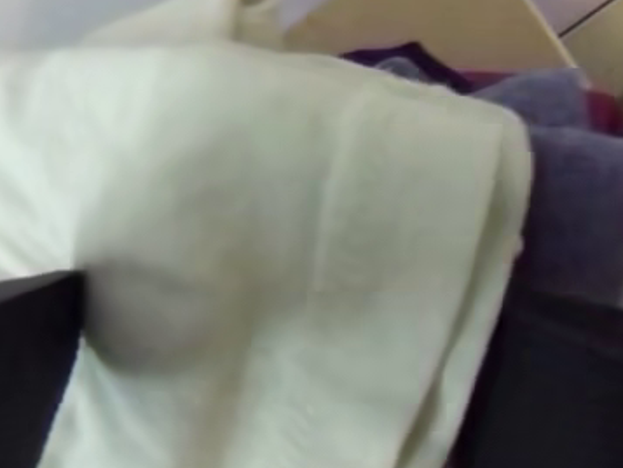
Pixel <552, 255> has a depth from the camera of 11 cm.
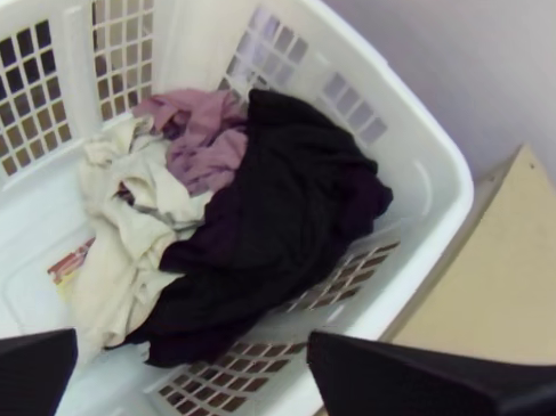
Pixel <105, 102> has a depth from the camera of 46 cm.
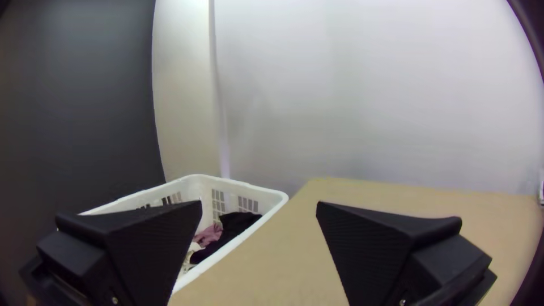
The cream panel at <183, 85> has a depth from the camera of 89 cm.
